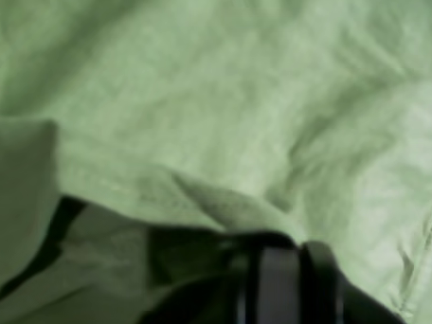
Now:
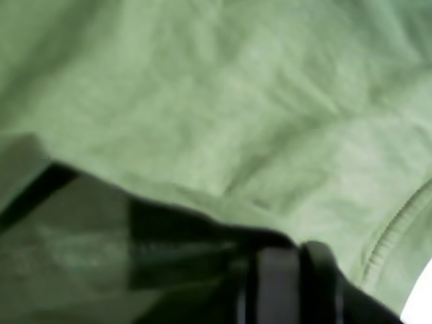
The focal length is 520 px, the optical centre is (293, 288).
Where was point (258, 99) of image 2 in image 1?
[322, 57]
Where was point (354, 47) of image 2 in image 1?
[420, 7]
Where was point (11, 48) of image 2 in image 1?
out of view
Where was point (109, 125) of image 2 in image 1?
[173, 79]
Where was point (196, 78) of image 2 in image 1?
[261, 33]
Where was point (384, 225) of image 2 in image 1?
out of view
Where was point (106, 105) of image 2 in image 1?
[170, 58]
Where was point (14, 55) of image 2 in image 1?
[78, 1]
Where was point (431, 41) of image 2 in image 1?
out of view
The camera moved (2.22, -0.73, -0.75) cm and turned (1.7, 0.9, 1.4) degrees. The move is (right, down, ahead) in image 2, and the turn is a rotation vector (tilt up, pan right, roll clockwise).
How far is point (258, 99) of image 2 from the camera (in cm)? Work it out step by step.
Same point in image 1: (322, 57)
Lens distortion: small
With the camera's turn undone = (322, 57) rotated by (-1.7, -0.9, -1.4) degrees = (308, 75)
Disparity in x = 308 - 258 = 50 px
Pixels from centre = 308 - 293 = 15 px
Depth = (focal length * move right - pixels from centre * move ahead) / disparity = (520 * 2.22 - 15 * (-0.75)) / 50 = (1154.4 - (-11.25)) / 50 = 1165.65 / 50 = 23.3 cm
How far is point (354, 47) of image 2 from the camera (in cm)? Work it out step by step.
Same point in image 1: (420, 7)
Lens distortion: small
With the camera's turn undone = (420, 7) rotated by (-1.7, -0.9, -1.4) degrees = (403, 25)
Disparity in x = 403 - 354 = 49 px
Pixels from centre = 403 - 293 = 110 px
Depth = (focal length * move right - pixels from centre * move ahead) / disparity = (520 * 2.22 - 110 * (-0.75)) / 49 = (1154.4 - (-82.5)) / 49 = 1236.9 / 49 = 25.2 cm
